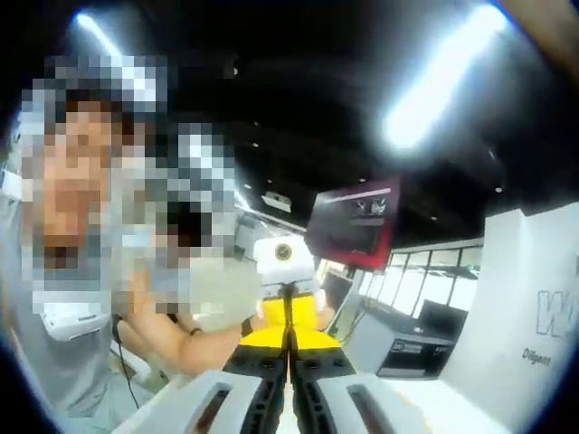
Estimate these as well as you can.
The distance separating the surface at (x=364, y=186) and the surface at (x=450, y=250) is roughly 3.56 m.
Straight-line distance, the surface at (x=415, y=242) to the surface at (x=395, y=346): 2.96 m.
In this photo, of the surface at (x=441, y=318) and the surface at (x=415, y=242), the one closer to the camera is the surface at (x=441, y=318).
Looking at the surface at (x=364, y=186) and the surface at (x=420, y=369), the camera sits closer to the surface at (x=364, y=186).
